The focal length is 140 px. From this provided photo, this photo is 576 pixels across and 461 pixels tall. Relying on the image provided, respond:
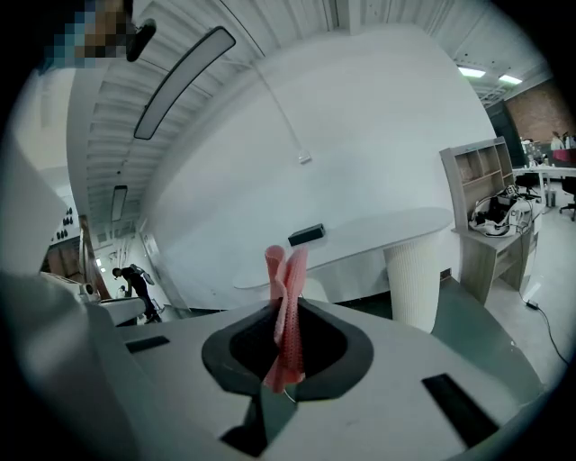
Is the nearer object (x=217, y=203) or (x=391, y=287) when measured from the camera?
(x=391, y=287)

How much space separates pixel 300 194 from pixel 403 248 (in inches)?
30.05

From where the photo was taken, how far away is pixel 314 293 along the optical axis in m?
0.698

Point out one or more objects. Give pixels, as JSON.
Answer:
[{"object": "cloth", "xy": [286, 307]}]

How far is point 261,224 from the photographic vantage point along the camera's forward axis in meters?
1.182

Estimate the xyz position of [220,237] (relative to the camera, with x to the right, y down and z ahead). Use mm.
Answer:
(-769, 60, 1380)

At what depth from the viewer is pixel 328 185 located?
937 mm

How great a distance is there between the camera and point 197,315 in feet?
6.323

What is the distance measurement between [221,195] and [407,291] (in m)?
1.597

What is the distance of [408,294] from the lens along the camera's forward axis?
0.507 m

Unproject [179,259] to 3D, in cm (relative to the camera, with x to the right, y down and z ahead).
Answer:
(-179.2, 45.3, 180.8)

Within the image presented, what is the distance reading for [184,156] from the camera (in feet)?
4.299

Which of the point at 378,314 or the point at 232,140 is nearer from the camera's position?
the point at 378,314

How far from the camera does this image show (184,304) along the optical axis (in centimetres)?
220.9

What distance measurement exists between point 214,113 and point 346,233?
1739 millimetres

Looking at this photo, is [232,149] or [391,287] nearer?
[391,287]

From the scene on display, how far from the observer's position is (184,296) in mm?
2115

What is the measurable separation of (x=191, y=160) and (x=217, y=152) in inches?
18.24
